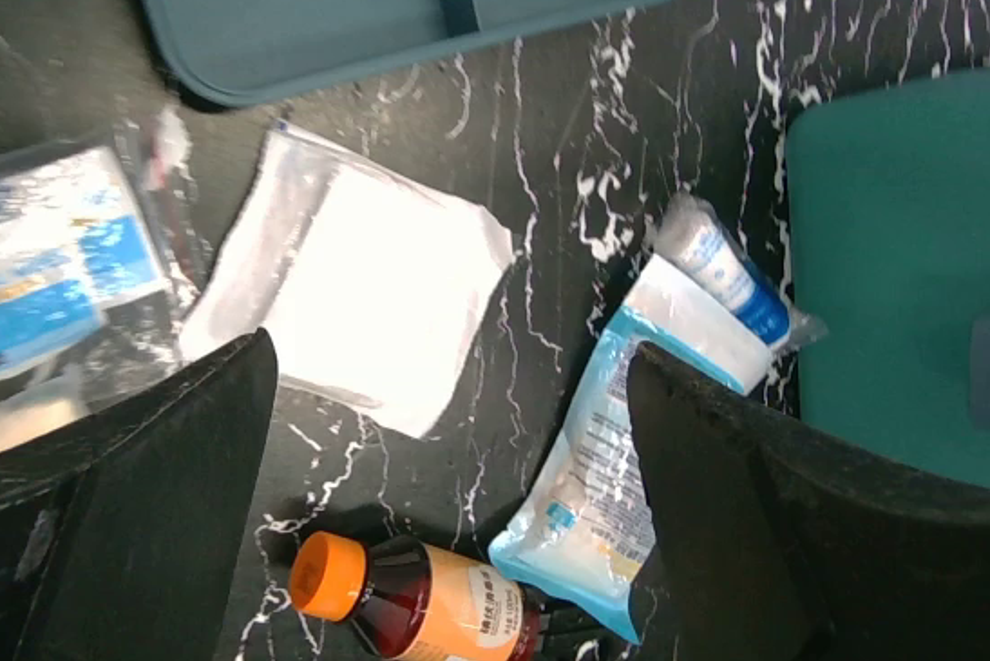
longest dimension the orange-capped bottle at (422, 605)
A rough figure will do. I'd say 10 cm.
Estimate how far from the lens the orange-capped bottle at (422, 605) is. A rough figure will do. Approximately 26 cm.
